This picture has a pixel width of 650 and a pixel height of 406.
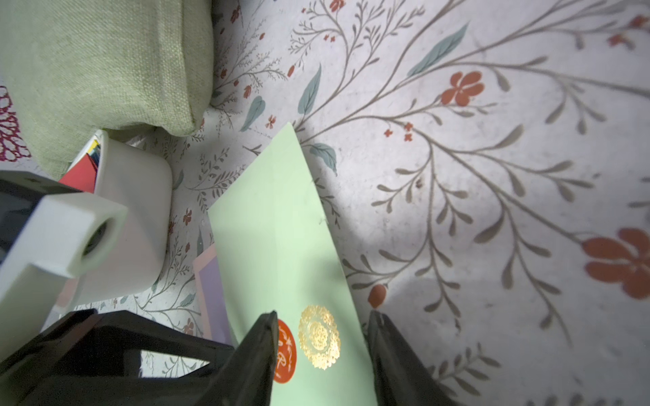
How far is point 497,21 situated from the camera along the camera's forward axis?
0.315 feet

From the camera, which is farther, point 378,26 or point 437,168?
point 378,26

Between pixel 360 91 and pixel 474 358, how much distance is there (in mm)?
126

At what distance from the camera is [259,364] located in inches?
2.97

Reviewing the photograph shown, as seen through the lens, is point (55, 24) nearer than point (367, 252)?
No

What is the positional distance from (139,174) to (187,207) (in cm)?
5.7

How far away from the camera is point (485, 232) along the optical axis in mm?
87

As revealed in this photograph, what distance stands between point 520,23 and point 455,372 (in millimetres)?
130

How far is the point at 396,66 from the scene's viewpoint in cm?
12.0

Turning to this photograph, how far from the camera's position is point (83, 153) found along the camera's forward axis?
0.23 m

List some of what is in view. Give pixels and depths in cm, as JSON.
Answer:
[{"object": "white storage box", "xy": [133, 182], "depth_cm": 22.2}, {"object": "green envelope", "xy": [278, 228], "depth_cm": 13.9}]

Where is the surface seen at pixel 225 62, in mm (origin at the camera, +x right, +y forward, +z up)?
(-98, 232, 130)

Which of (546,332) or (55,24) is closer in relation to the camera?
(546,332)

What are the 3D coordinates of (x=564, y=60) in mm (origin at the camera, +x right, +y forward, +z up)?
(87, 82, 47)

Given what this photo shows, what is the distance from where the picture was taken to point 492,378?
0.263 feet

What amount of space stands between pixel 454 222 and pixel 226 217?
0.15 m

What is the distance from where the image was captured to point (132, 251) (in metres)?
0.22

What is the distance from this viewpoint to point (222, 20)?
0.827 ft
